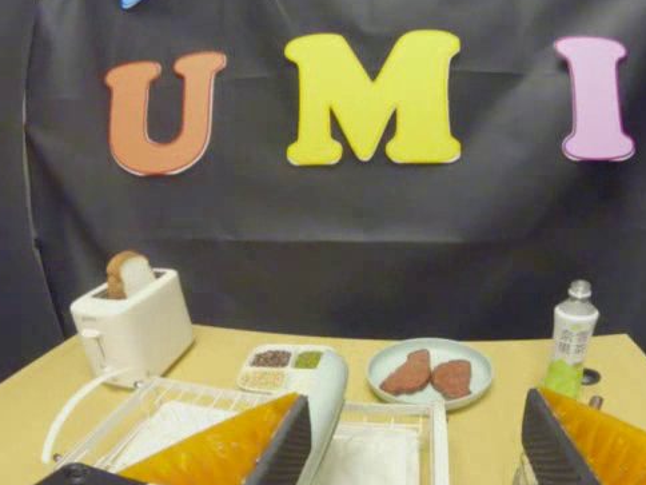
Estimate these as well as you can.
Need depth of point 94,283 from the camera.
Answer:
About 981 millimeters.
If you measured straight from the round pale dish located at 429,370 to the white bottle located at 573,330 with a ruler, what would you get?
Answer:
About 239 millimeters.
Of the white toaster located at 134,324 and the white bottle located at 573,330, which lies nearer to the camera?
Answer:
The white bottle.
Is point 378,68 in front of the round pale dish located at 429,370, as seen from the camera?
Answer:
No.
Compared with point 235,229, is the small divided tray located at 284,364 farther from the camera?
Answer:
No.
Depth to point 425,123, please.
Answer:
About 772 millimeters.
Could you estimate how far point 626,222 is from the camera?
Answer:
About 719 millimeters.
